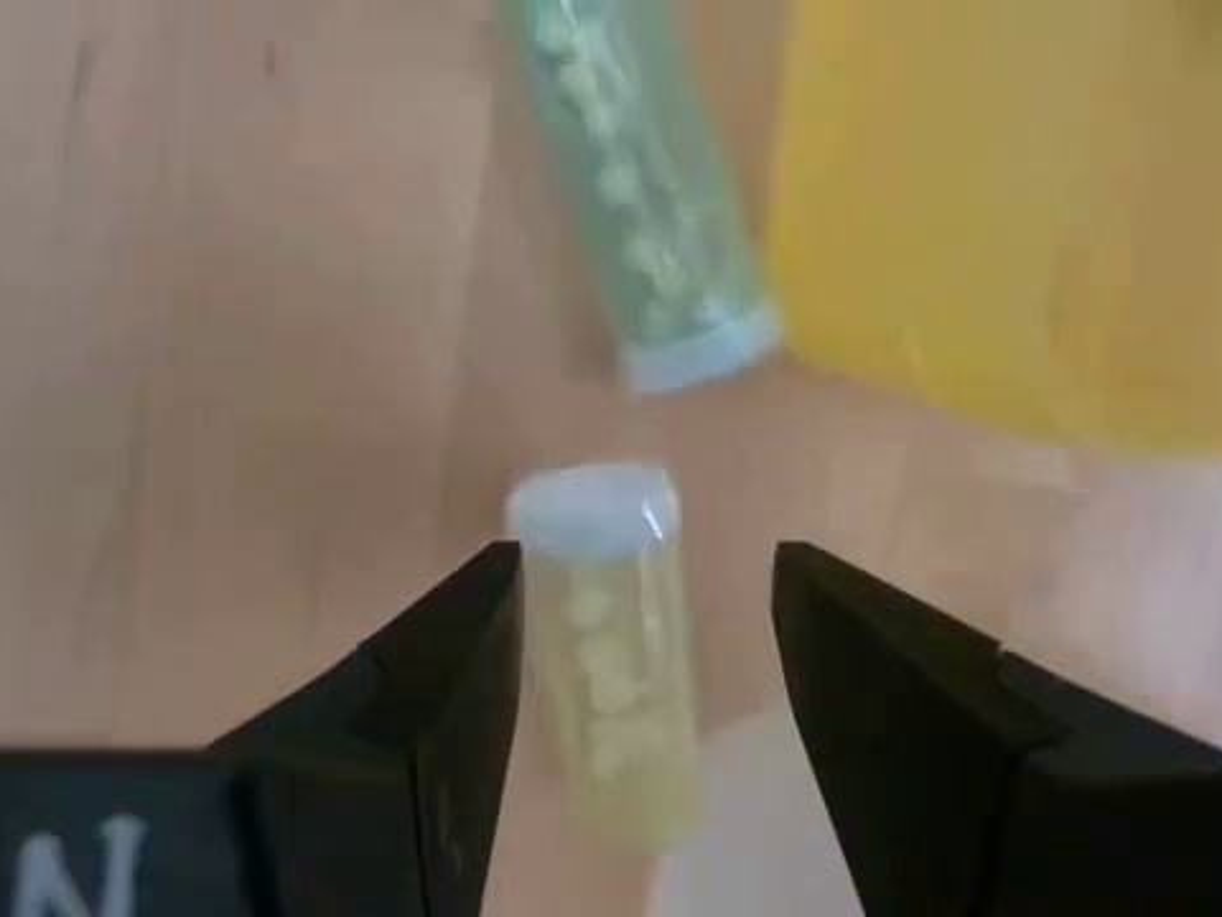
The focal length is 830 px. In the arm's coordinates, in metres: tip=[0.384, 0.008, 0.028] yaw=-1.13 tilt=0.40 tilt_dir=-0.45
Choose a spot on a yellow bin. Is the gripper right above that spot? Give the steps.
Yellow bin: pixel (1067, 207)
Going straight down, the gripper lands at: (577, 555)
Offset right in the picture ≈ 0.107 m
Offset up in the picture ≈ 0.063 m
Picture right, in the arm's axes = (cos(yaw), sin(yaw)) = (cos(-1.13), sin(-1.13)) = (0.427, -0.904)
Picture up, in the arm's axes = (-sin(yaw), cos(yaw)) = (0.904, 0.427)
Move = offset right * picture right + offset up * picture up = 0.107 * (0.427, -0.904) + 0.063 * (0.904, 0.427) = (0.103, -0.070) m
Target = tip + move = (0.384, 0.008) + (0.103, -0.070) = (0.487, -0.062) m
Length of the move = sqrt(0.103^2 + (-0.070)^2) = 0.125 m
Lined up (within 0.02 m)? 0.125 >= 0.02, so no
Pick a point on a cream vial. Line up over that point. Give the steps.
Cream vial: pixel (607, 635)
Going straight down, the gripper lands at: (577, 555)
Offset right in the picture ≈ 0.007 m
Offset up in the picture ≈ -0.014 m
Picture right, in the arm's axes = (cos(yaw), sin(yaw)) = (cos(-1.13), sin(-1.13)) = (0.427, -0.904)
Picture up, in the arm's axes = (-sin(yaw), cos(yaw)) = (0.904, 0.427)
Move = offset right * picture right + offset up * picture up = 0.007 * (0.427, -0.904) + (-0.014) * (0.904, 0.427) = (-0.010, -0.012) m
Target = tip + move = (0.384, 0.008) + (-0.010, -0.012) = (0.374, -0.004) m
Length of the move = sqrt((-0.010)^2 + (-0.012)^2) = 0.016 m
Lined up already (within 0.02 m)? 0.016 < 0.02, so yes
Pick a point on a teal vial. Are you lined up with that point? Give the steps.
Teal vial: pixel (635, 189)
Going straight down, the gripper lands at: (577, 555)
Offset right in the picture ≈ 0.007 m
Offset up in the picture ≈ 0.057 m
Picture right, in the arm's axes = (cos(yaw), sin(yaw)) = (cos(-1.13), sin(-1.13)) = (0.427, -0.904)
Picture up, in the arm's axes = (-sin(yaw), cos(yaw)) = (0.904, 0.427)
Move = offset right * picture right + offset up * picture up = 0.007 * (0.427, -0.904) + 0.057 * (0.904, 0.427) = (0.055, 0.018) m
Target = tip + move = (0.384, 0.008) + (0.055, 0.018) = (0.439, 0.026) m
Length of the move = sqrt(0.055^2 + 0.018^2) = 0.058 m
Lined up (within 0.02 m)? 0.058 >= 0.02, so no
